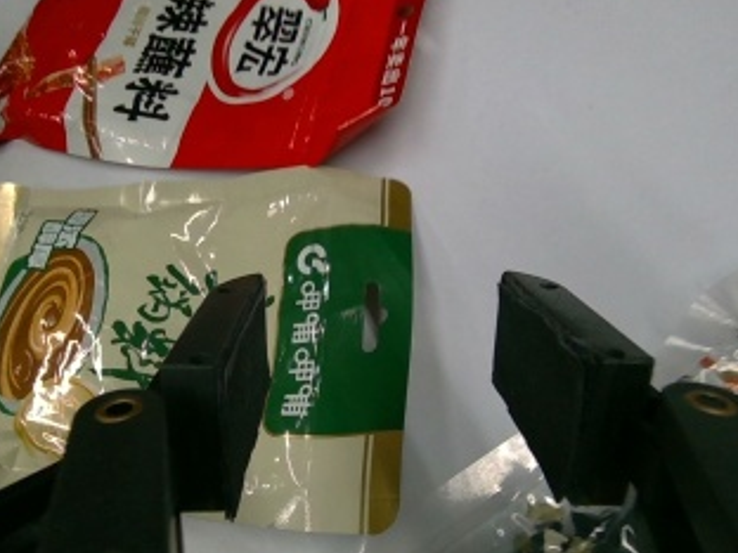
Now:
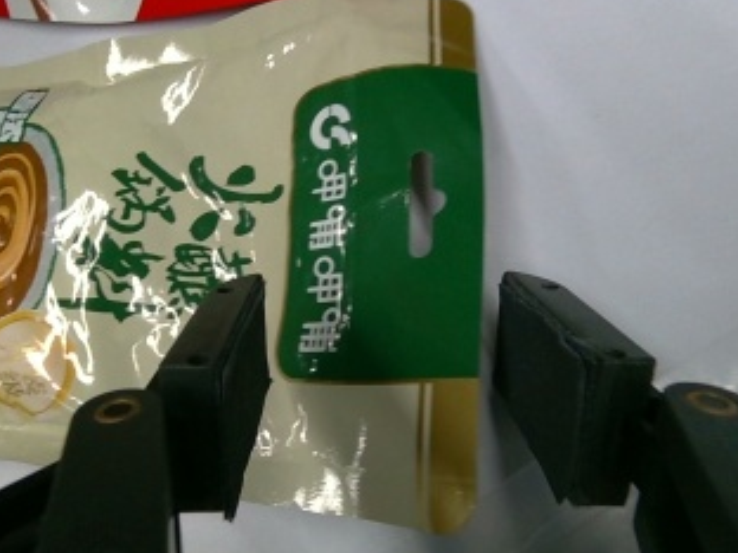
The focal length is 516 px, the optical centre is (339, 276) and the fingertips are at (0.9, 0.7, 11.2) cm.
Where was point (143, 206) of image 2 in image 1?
[168, 303]
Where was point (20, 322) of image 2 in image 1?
[62, 385]
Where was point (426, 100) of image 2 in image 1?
[377, 248]
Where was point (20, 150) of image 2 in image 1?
[73, 254]
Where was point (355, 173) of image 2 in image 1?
[327, 292]
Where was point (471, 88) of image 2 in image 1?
[407, 243]
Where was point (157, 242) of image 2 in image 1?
[177, 330]
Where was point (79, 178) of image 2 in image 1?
[120, 279]
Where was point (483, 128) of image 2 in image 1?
[414, 270]
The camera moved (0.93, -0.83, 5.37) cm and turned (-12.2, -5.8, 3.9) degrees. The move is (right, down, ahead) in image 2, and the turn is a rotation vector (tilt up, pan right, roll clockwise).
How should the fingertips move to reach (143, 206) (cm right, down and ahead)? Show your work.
Match in image 1: (168, 303)
Lens distortion: small
Without the rotation = (168, 303) rotated by (12.2, 5.8, -3.9) degrees = (222, 203)
Parallax in x = 222 - 143 = 79 px
Pixels from centre = 222 - 339 = -117 px
Depth = (focal length · move right - pixels from centre · move ahead) / parallax = (516 · 0.93 - (-117) · 5.37) / 79 = (479.88 - (-628.29)) / 79 = 1108.17 / 79 = 14.0 cm
Right of the camera = (x - centre x) · depth / focal length = (143 - 339) · 14.0 / 516 = -5.3 cm
Down from the camera = (y - centre y) · depth / focal length = (206 - 276) · 14.0 / 516 = -1.9 cm
Offset = (right, down, depth) - fingertips = (-5.3, -1.9, 14.0) - (0.9, 0.7, 11.2) = (-6.2, -2.6, 2.8) cm
Between the fingers? no
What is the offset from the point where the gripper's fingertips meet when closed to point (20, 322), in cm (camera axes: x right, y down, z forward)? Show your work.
Match in image 1: (62, 385)
Lens distortion: small
Without the rotation = (62, 385) rotated by (12.2, 5.8, -3.9) degrees = (136, 287)
Parallax in x = 136 - 20 = 116 px
Pixels from centre = 136 - 339 = -203 px
Depth = (focal length · move right - pixels from centre · move ahead) / parallax = (516 · 0.93 - (-203) · 5.37) / 116 = (479.88 - (-1090.11)) / 116 = 1569.99 / 116 = 13.5 cm
Right of the camera = (x - centre x) · depth / focal length = (20 - 339) · 13.5 / 516 = -8.3 cm
Down from the camera = (y - centre y) · depth / focal length = (322 - 276) · 13.5 / 516 = 1.2 cm
Offset = (right, down, depth) - fingertips = (-8.3, 1.2, 13.5) - (0.9, 0.7, 11.2) = (-9.2, 0.5, 2.3) cm
Between the fingers? no
